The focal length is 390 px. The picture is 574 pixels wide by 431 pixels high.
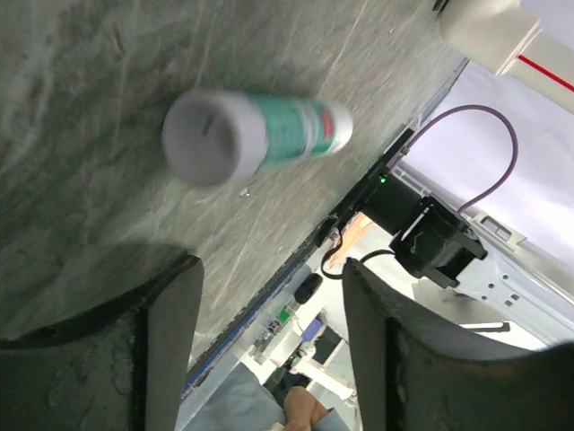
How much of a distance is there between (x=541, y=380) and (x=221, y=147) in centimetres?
6.5

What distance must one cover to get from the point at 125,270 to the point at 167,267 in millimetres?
25

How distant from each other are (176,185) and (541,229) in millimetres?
799

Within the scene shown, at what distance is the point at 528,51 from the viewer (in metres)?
0.206

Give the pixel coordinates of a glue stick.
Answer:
(257, 135)

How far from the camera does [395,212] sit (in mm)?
475

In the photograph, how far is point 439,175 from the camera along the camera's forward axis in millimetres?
793

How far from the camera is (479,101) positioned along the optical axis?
64.2 cm

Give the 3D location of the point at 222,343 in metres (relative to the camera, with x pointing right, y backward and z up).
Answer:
(-0.065, -0.391, -0.130)

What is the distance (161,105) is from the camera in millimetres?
77

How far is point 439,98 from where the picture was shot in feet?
2.064

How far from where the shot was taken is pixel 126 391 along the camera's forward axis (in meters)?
0.078

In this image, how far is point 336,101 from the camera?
0.174 m

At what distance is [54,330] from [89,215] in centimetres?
2.4

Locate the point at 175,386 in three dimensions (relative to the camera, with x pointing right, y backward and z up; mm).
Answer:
(-33, -112, -50)

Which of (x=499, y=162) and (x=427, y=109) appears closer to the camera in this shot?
(x=427, y=109)

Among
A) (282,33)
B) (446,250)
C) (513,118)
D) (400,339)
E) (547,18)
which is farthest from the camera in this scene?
(513,118)
